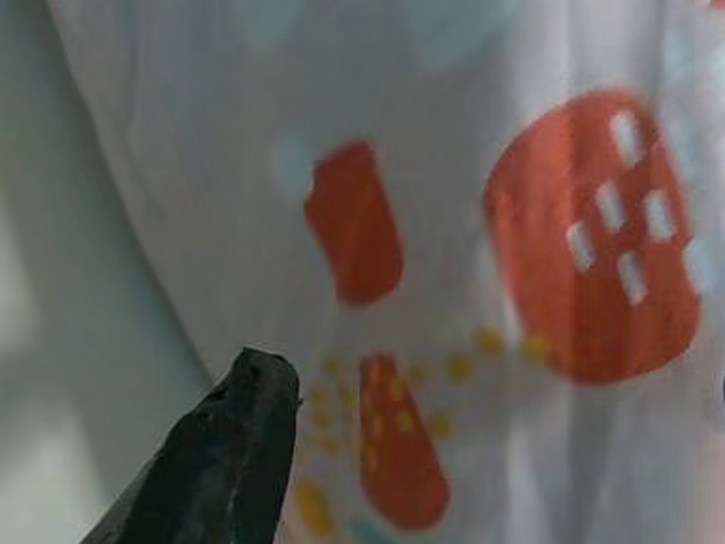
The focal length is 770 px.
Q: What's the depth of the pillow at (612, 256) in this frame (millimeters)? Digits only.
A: 122
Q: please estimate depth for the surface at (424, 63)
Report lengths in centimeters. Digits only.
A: 12.6
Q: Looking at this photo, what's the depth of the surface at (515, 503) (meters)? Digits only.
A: 0.131
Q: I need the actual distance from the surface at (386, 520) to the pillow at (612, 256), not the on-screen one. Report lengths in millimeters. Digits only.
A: 71
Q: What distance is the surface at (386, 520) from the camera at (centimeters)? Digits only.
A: 15.3
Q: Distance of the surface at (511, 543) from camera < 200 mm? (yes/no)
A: Yes
